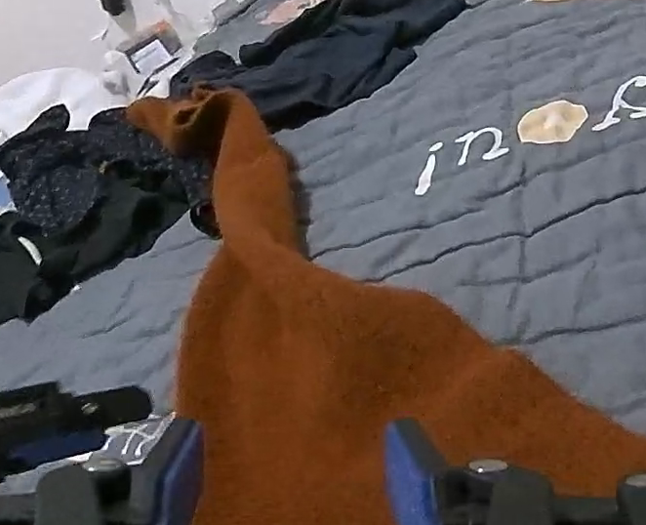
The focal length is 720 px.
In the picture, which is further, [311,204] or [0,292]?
[0,292]

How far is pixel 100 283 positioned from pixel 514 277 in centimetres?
41.8

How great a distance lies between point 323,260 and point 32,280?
33.9cm

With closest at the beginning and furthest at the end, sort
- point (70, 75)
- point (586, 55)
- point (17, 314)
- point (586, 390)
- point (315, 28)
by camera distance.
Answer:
1. point (586, 390)
2. point (586, 55)
3. point (17, 314)
4. point (315, 28)
5. point (70, 75)

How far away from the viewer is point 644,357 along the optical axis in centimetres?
30.5

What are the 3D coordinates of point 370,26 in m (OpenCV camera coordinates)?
(0.060, -0.290, 0.866)

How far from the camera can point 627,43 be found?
577mm

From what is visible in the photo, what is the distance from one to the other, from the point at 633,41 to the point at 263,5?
1132 mm

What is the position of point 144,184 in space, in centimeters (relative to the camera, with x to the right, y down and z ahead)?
(-18.7, -8.2, 75.1)

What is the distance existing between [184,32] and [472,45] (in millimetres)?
1461

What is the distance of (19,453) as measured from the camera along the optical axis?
272 millimetres

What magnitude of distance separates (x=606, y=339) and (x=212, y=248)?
37.1 cm

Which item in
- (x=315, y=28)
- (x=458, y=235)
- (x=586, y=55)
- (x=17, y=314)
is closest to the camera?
(x=458, y=235)

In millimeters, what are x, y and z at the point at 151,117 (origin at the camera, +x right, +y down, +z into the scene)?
(-201, -171, 833)

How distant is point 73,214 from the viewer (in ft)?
2.36

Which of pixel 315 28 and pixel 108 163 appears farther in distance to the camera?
pixel 315 28

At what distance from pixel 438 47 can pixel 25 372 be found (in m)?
0.56

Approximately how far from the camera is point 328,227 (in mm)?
550

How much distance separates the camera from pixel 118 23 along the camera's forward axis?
2.04 m

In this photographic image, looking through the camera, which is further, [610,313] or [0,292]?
[0,292]

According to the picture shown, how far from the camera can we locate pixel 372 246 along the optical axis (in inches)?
19.59

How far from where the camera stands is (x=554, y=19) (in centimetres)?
71.4

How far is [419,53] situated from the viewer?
811 mm
